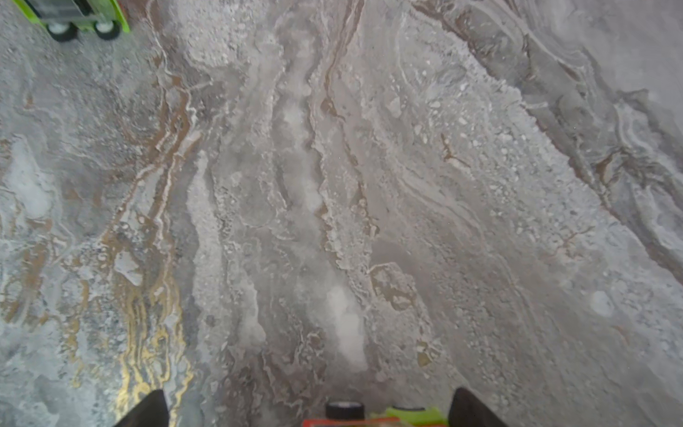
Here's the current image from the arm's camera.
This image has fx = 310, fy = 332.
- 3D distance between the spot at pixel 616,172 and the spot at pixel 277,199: 7 in.
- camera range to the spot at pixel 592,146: 7 in.
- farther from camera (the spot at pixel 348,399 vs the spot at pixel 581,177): The spot at pixel 581,177.
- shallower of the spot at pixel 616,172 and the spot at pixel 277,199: The spot at pixel 277,199.
